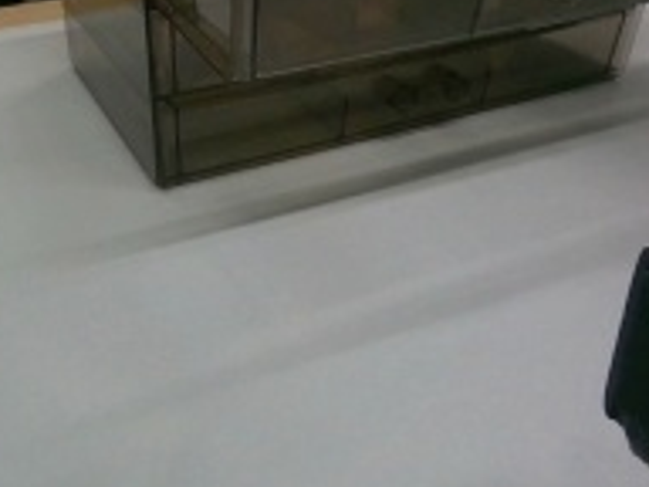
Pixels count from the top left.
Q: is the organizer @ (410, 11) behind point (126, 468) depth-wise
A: yes
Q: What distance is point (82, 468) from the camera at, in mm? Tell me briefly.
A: The depth of point (82, 468) is 177 mm.
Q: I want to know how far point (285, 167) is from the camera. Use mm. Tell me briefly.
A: Point (285, 167) is at a depth of 294 mm.
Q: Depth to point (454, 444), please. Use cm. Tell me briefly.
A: In camera coordinates, point (454, 444) has a depth of 20 cm.
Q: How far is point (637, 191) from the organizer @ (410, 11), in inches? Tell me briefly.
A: The real-world distance between point (637, 191) and the organizer @ (410, 11) is approximately 5 in.
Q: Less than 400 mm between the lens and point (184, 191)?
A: yes
